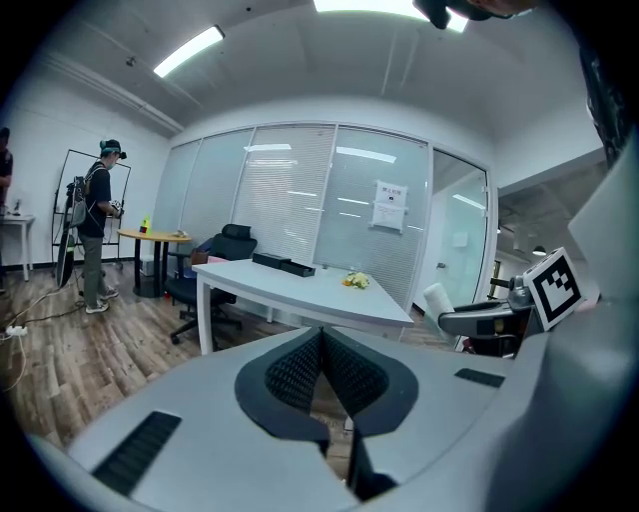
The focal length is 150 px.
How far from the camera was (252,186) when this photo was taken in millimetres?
1682

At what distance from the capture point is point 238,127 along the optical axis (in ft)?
5.45

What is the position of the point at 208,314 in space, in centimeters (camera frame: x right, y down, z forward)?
(-62.2, 33.5, 70.0)

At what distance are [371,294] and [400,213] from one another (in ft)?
3.63

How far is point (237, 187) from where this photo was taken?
169.9cm

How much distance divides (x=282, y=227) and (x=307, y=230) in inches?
11.38

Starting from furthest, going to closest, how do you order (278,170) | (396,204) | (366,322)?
1. (278,170)
2. (396,204)
3. (366,322)

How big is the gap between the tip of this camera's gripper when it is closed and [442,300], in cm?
18.9

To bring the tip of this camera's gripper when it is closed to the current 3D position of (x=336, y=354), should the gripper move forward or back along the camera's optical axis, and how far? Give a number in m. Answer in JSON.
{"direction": "back", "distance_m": 0.026}

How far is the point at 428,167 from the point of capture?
1.38 metres

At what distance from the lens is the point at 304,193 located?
1.59 metres

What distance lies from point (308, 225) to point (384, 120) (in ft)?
5.45

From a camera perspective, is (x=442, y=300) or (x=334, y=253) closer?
(x=442, y=300)

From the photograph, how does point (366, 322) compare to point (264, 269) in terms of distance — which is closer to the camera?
point (366, 322)

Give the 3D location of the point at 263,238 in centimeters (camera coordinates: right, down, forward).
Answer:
(-65.1, -18.6, 167.7)

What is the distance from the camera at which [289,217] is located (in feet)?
5.33

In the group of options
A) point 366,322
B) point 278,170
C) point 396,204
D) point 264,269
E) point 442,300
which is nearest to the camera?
point 442,300

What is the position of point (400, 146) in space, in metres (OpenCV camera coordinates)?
(0.956, -1.273, 1.426)

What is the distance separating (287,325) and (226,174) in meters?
2.13

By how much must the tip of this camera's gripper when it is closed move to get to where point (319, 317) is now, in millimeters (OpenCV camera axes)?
(-6, 190, 450)

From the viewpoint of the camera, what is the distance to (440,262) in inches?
82.67

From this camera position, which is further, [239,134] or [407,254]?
[239,134]

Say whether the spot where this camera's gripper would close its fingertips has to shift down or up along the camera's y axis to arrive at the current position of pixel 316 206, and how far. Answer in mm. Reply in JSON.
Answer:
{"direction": "up", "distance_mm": 571}

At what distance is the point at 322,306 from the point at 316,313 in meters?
0.04

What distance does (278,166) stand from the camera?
1.63 metres

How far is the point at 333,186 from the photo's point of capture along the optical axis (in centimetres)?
155.3

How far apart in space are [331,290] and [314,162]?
1.48 m
